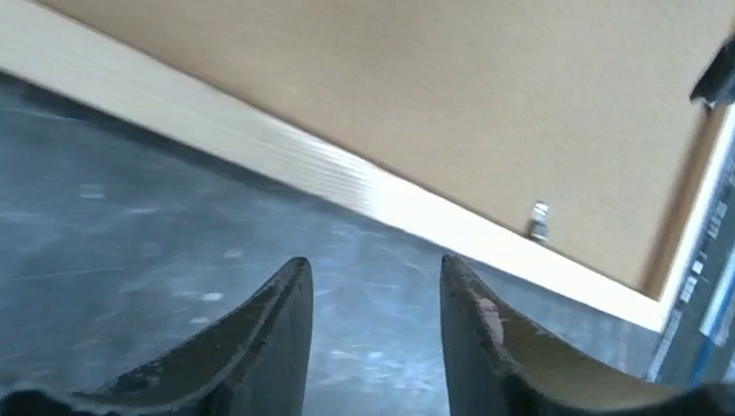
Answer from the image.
**Question:** how far is the spot at (x=245, y=98) from the spot at (x=545, y=189) in real life
In mm, please. Digits only.
**Answer:** 136

**Question:** distance from camera to the spot at (x=245, y=98)? In mm, please. Digits only.
**Answer:** 150

**Question:** Which is closest to the camera between the spot at (x=277, y=241) and the spot at (x=335, y=392)?
**Answer:** spot at (x=277, y=241)

